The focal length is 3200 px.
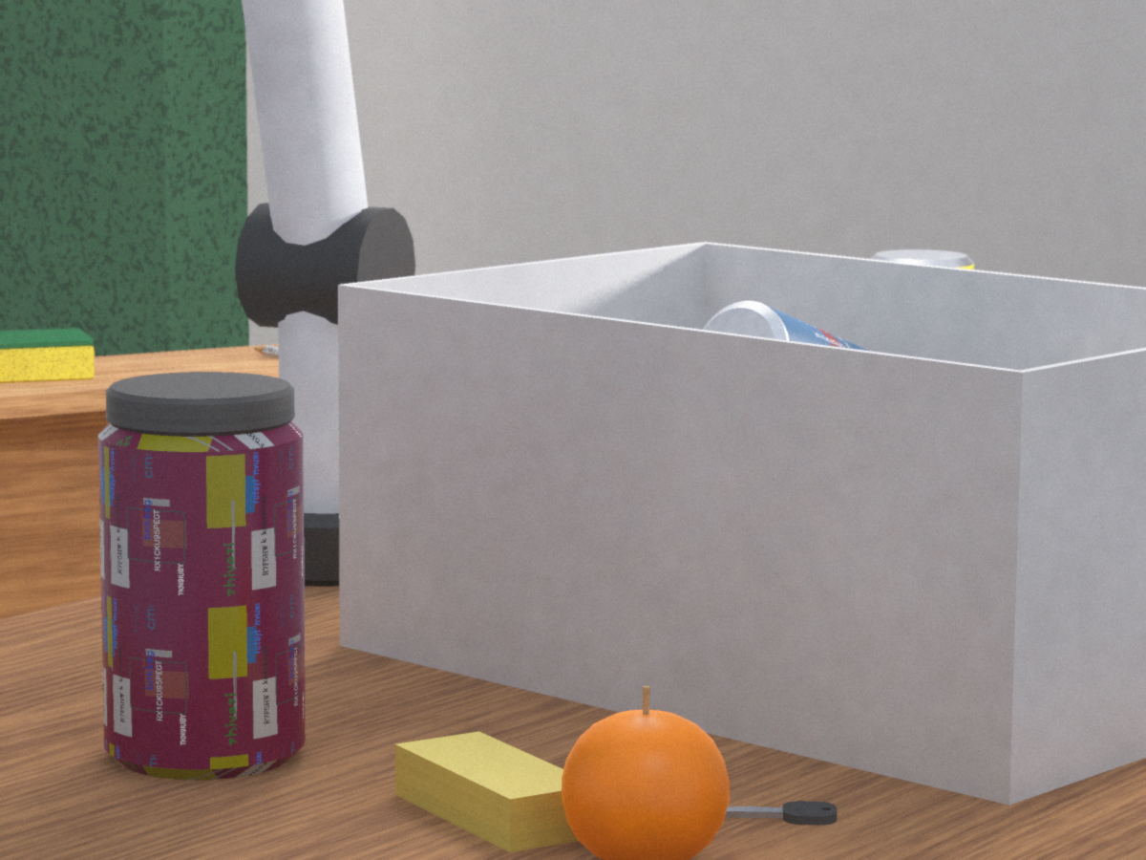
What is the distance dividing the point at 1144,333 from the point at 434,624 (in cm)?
35.4

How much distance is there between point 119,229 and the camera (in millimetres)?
3778

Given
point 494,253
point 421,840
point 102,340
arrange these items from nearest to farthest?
point 421,840, point 102,340, point 494,253

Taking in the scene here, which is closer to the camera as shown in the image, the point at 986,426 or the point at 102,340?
the point at 986,426

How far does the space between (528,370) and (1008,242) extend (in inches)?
132.18

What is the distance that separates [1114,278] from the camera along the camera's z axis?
4.79 metres

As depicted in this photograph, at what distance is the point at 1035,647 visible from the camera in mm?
1246

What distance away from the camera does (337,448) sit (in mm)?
1630

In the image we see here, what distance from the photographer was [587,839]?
114.8 centimetres

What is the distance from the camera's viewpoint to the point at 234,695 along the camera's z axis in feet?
4.15

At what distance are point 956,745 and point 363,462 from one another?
13.58 inches

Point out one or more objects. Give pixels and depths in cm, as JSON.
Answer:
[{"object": "key", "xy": [790, 812], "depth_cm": 122.1}, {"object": "block", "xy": [485, 789], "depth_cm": 119.2}]

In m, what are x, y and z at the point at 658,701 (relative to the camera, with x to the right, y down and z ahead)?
(0.036, 0.116, 1.366)

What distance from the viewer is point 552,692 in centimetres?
140.8

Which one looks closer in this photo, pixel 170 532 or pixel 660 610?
pixel 170 532

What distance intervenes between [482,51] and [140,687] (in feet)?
9.84

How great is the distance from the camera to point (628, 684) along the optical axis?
54.19 inches

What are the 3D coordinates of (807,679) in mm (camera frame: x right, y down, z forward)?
(96, 102, 1308)
